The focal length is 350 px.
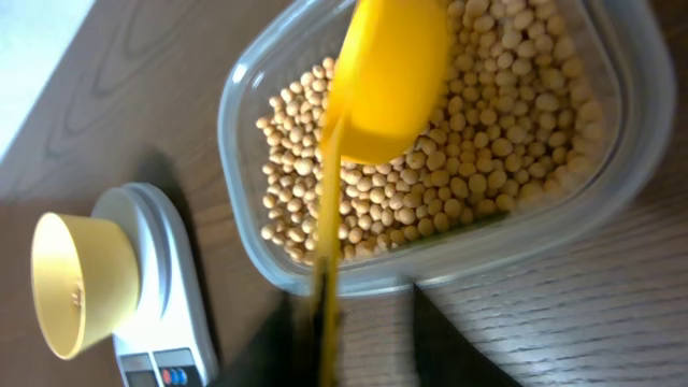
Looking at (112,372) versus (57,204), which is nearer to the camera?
(112,372)

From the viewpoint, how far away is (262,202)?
169 millimetres

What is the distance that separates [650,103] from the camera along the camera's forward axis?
83mm

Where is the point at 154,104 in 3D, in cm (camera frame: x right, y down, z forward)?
(-18.8, -8.8, 35.0)

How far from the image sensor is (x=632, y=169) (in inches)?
3.39

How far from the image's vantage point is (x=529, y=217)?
0.100 meters

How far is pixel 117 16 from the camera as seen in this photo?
39.2 cm

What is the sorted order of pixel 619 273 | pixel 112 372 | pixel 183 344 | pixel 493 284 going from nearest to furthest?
pixel 619 273 < pixel 493 284 < pixel 183 344 < pixel 112 372

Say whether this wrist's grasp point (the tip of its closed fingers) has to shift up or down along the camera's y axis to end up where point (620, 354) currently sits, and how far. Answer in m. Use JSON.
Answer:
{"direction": "down", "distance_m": 0.032}

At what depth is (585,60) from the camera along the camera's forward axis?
0.108m

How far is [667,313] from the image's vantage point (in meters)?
0.134

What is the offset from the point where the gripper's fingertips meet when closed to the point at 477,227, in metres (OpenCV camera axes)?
(0.046, -0.023, 0.022)

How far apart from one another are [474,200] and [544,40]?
0.196 ft

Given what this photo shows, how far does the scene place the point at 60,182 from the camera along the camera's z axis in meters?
0.506

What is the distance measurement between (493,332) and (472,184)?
8.6cm

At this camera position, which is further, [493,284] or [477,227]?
[493,284]

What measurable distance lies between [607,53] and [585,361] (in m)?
0.129

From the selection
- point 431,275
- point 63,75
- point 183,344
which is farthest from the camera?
point 63,75

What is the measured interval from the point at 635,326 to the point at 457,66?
12.7 cm

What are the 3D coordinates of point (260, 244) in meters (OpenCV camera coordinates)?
(-0.036, 0.024, 0.159)

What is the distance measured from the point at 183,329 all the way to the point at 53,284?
0.145 metres

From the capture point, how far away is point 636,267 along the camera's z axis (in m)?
0.139

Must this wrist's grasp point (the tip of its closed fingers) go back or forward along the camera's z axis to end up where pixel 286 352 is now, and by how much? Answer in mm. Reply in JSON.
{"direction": "back", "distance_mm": 22}

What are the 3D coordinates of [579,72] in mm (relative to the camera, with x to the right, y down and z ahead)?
(79, -39, 113)

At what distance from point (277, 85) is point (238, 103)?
2.2 centimetres

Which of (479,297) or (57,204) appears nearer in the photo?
(479,297)

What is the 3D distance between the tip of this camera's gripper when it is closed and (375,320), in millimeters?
123
